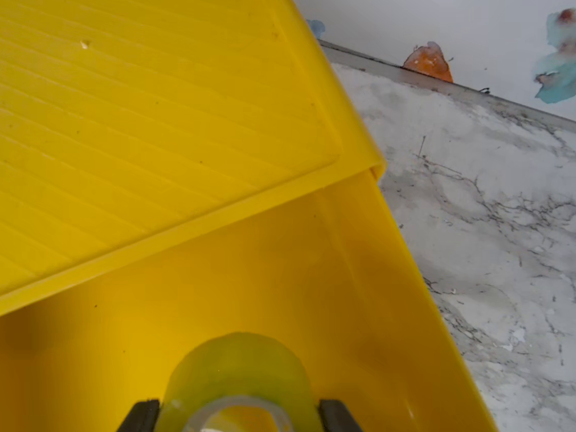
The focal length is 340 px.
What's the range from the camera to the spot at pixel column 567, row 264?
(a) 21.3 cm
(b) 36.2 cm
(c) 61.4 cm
(b)
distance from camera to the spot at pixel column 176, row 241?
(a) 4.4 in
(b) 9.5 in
(a)
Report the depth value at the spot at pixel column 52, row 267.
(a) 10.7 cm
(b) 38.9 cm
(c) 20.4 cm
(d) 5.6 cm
(a)
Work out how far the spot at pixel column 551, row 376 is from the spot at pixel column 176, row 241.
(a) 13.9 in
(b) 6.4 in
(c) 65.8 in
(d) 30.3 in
(a)
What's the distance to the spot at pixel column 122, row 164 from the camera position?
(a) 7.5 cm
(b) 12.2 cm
(b)
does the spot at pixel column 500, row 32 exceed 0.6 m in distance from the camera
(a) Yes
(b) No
(b)
